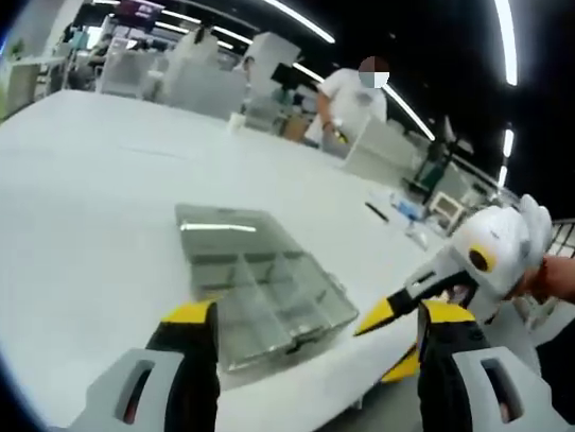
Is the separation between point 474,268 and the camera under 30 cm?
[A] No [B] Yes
B
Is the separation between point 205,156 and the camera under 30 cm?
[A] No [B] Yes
A
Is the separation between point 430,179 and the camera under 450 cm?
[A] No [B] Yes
B
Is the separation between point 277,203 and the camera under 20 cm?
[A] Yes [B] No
B
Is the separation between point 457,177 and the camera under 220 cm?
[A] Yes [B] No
B
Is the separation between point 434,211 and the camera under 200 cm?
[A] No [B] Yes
B
